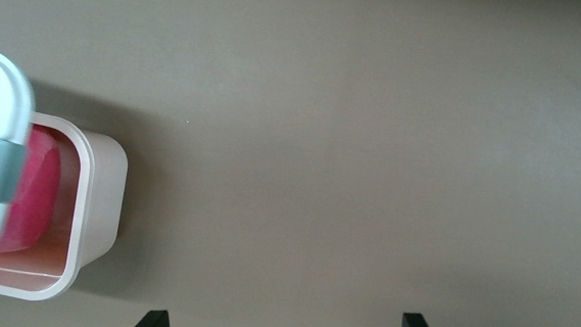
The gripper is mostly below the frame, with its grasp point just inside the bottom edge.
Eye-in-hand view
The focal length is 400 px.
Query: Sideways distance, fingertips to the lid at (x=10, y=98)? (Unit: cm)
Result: left: 28.5 centimeters
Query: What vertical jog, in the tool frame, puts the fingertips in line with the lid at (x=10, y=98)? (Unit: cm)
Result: up: 11.2 centimeters
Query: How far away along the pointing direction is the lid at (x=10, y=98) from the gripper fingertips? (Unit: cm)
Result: 23.5 centimeters
